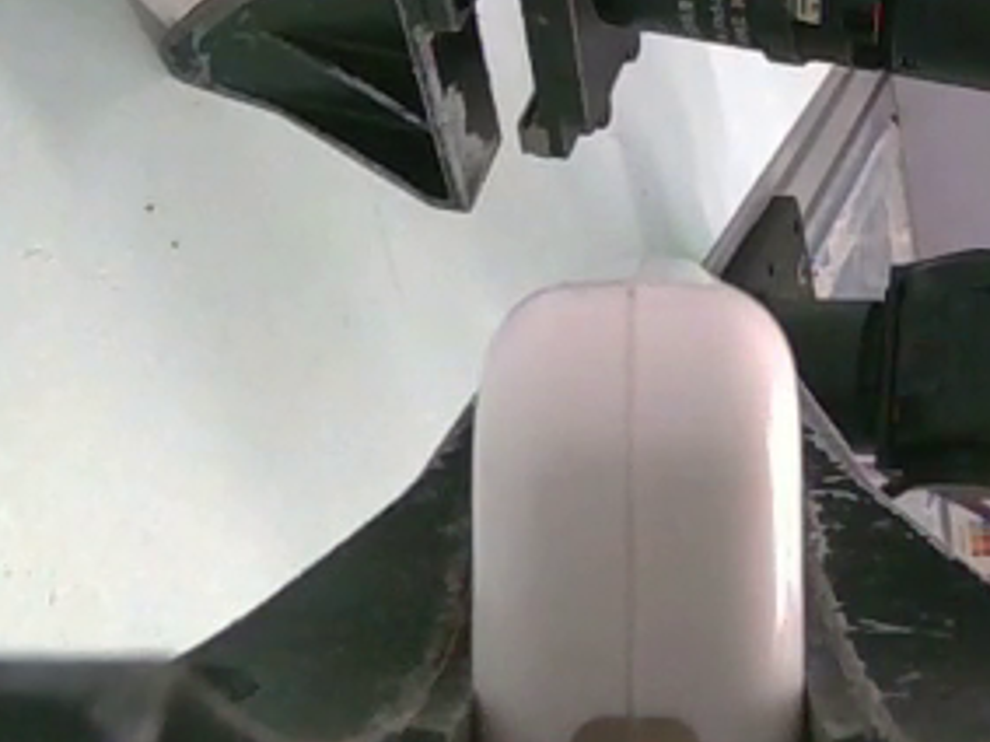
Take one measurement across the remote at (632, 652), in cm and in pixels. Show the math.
Actual size ~ 1.7 cm
Edge pixels: (474, 652), (802, 652)
Apparent size = 802 - 474 = 328 px
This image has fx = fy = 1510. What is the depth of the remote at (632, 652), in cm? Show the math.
Distance = focal length * actual size / apparent size = 1510 * 1.7 / 328 = 7.8 cm
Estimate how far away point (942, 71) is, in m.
0.27
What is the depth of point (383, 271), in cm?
40.8
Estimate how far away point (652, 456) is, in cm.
7.6
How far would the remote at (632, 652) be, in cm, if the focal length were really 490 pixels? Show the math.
Distance = focal length * actual size / apparent size = 490 * 1.7 / 328 = 2.5 cm
